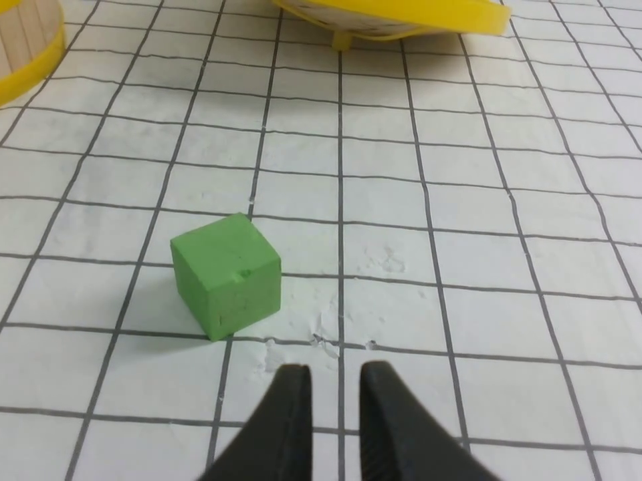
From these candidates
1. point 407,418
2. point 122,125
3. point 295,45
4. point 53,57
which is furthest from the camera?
point 295,45

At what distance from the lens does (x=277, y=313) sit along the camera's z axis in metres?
0.272

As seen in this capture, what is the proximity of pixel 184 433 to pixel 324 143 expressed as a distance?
0.203 metres

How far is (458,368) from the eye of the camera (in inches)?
10.15

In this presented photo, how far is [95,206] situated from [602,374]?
0.254 metres

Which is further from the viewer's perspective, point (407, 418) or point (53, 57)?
point (53, 57)

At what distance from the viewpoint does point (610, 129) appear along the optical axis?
403 mm

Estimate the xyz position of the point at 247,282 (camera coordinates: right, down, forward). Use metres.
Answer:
(-0.030, 0.017, 0.243)

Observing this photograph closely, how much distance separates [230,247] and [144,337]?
0.055 metres

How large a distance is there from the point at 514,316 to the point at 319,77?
227 mm

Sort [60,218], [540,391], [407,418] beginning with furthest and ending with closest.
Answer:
[60,218] > [540,391] > [407,418]

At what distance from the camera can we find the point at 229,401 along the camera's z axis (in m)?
0.238

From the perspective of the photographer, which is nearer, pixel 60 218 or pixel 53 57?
pixel 60 218

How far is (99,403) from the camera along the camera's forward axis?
0.765 feet

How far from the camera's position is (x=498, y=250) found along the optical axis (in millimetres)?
312

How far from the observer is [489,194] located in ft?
1.134

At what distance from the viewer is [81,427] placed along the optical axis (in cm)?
22.5

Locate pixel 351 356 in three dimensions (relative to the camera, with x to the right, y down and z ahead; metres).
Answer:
(0.013, 0.050, 0.258)

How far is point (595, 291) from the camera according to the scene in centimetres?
29.6

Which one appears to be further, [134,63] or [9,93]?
[134,63]

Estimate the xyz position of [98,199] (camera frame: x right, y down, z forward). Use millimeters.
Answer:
(-117, -22, 319)

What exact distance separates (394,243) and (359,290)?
40 millimetres

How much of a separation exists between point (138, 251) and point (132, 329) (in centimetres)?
4.8
